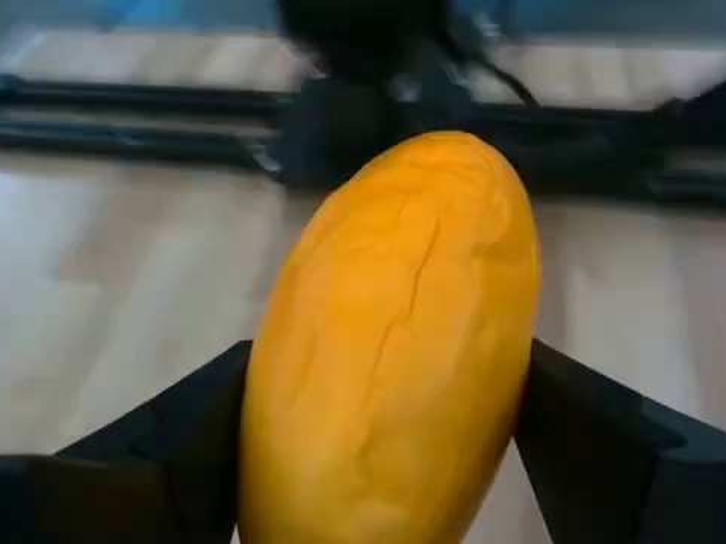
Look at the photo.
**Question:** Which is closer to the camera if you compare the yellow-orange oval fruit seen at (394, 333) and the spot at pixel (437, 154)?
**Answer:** From the camera's viewpoint, the closer of the yellow-orange oval fruit seen at (394, 333) and the spot at pixel (437, 154) is the yellow-orange oval fruit seen at (394, 333).

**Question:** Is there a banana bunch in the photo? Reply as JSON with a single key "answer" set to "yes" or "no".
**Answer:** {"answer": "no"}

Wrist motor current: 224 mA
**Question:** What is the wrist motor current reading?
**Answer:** 224 mA

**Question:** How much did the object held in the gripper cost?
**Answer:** Can't tell from the photo

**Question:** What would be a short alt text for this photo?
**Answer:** Yellow-orange oval object between dark gripper fingers

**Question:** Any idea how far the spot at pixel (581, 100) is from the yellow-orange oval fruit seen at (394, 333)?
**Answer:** The real-world distance between the spot at pixel (581, 100) and the yellow-orange oval fruit seen at (394, 333) is approximately 35 cm.

